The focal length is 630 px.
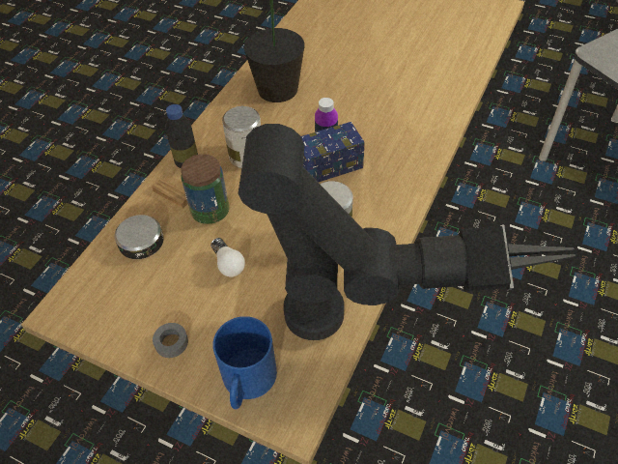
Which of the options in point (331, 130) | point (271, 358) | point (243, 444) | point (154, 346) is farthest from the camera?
point (243, 444)

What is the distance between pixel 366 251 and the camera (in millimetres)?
867

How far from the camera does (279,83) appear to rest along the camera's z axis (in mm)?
1364

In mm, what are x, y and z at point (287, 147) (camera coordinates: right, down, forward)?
(-27, -104, 770)

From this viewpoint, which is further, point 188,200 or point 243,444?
point 243,444

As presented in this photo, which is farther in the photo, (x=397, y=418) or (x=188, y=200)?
(x=397, y=418)

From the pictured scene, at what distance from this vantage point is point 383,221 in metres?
1.20

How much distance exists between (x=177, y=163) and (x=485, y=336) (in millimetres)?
1066

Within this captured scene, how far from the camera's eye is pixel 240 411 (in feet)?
3.18

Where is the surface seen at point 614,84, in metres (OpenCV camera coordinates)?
(0.905, -0.436, 1.853)

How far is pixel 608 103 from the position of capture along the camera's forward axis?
8.075ft

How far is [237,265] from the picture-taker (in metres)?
1.09

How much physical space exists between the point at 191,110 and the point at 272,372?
5.701ft

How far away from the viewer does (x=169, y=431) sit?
1.70m

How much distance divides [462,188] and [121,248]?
1.40 m

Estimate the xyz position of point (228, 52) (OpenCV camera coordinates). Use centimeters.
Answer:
(-35.2, -78.3, 273.3)

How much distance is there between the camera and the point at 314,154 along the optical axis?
120.7cm

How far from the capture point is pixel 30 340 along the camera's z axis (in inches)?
73.99

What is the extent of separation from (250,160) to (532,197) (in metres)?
1.65

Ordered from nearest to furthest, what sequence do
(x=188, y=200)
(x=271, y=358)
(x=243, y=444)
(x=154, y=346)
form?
(x=271, y=358) < (x=154, y=346) < (x=188, y=200) < (x=243, y=444)

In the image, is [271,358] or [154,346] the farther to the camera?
[154,346]

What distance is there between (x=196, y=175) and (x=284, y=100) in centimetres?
38.6

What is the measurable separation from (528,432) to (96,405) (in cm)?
118.4
